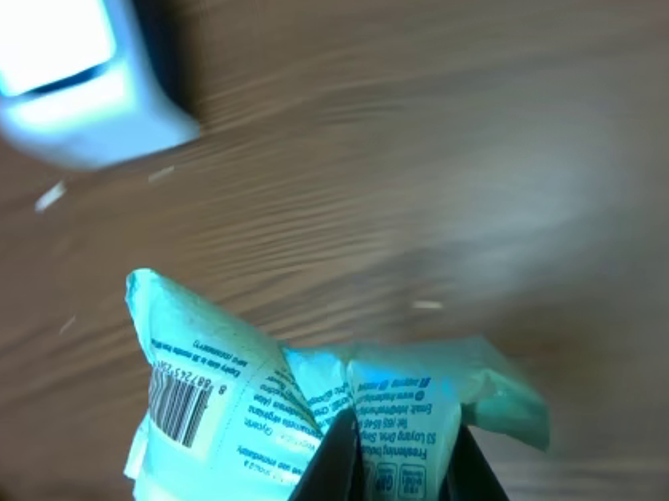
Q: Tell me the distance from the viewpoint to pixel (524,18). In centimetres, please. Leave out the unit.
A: 27.2
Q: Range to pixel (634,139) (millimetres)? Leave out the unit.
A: 248
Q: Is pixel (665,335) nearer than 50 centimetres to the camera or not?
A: yes
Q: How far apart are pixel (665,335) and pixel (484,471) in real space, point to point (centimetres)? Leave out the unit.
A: 22.4
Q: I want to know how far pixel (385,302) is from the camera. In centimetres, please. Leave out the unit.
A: 29.3
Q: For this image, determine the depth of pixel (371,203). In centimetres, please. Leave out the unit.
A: 29.9
